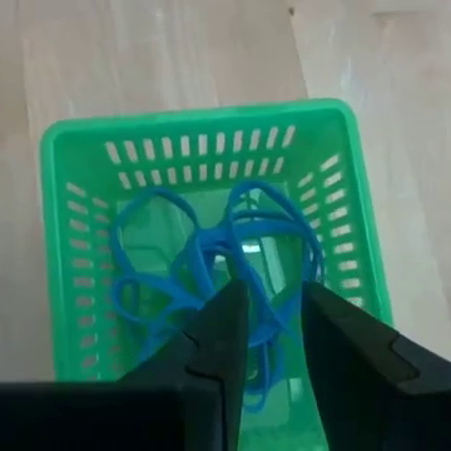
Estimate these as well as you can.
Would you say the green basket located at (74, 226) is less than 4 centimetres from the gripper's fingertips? Nope.
